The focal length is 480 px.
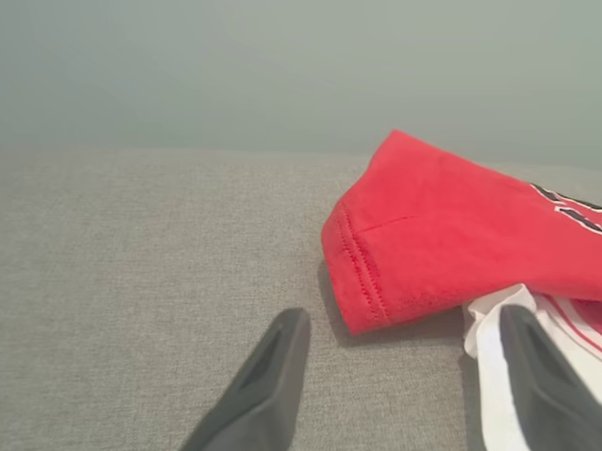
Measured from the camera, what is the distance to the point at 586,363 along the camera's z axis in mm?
186

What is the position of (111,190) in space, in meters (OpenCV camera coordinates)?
(-0.112, -0.020, 0.325)

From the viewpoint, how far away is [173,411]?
0.185 meters

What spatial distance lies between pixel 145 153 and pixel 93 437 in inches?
9.37

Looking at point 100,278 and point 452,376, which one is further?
point 100,278

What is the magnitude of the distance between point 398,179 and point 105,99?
19.06 inches

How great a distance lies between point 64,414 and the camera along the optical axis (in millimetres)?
186

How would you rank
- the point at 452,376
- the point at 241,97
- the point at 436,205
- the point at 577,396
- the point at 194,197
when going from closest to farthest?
1. the point at 577,396
2. the point at 452,376
3. the point at 436,205
4. the point at 194,197
5. the point at 241,97

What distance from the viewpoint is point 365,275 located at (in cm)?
20.6

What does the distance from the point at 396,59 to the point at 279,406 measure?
58.4cm

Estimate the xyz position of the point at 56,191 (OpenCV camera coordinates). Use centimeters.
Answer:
(-14.2, -1.9, 32.1)

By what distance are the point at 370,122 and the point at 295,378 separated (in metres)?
0.591

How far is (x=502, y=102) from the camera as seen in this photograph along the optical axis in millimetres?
637

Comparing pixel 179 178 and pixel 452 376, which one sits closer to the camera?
pixel 452 376

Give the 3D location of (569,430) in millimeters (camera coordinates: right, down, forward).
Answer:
(39, 30, 63)

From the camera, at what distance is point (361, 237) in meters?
0.216

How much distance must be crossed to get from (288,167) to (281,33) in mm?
277

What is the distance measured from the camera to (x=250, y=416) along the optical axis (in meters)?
0.077

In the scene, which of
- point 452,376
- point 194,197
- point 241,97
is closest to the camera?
point 452,376

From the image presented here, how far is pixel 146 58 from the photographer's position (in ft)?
1.954

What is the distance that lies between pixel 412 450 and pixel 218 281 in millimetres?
124

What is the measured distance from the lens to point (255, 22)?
1.889 feet

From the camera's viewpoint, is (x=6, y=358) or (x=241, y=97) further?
(x=241, y=97)
